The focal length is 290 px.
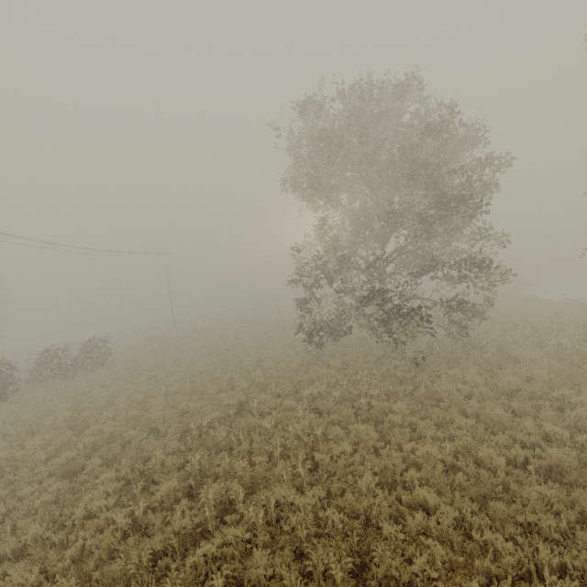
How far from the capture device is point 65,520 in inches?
289

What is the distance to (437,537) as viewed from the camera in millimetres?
5598

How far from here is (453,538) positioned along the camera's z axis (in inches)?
215

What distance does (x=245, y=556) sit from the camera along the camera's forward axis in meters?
5.93

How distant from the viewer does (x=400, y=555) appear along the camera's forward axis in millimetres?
5188

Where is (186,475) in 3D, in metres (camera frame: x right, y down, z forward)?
(-3.22, 5.49, 8.85)

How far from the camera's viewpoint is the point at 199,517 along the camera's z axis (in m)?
6.34

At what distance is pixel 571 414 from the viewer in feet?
27.1

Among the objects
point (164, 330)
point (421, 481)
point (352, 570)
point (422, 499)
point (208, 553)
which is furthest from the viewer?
point (164, 330)

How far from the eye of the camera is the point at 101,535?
634 cm

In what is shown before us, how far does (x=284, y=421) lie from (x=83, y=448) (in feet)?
24.6

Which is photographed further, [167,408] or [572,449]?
[167,408]

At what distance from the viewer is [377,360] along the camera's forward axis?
50.1ft

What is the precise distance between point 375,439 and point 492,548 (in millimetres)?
3689

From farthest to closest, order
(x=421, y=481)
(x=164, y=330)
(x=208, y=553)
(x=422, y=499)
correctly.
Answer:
(x=164, y=330) → (x=421, y=481) → (x=422, y=499) → (x=208, y=553)

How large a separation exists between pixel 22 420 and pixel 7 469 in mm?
5267

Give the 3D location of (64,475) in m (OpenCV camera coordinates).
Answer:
(-7.08, 5.63, 9.08)

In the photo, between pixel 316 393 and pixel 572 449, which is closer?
pixel 572 449

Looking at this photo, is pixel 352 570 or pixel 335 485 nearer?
pixel 352 570

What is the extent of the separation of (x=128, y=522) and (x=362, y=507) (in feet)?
17.2

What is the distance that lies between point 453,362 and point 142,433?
47.0ft

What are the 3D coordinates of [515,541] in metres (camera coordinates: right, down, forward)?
(3.89, 4.36, 5.16)
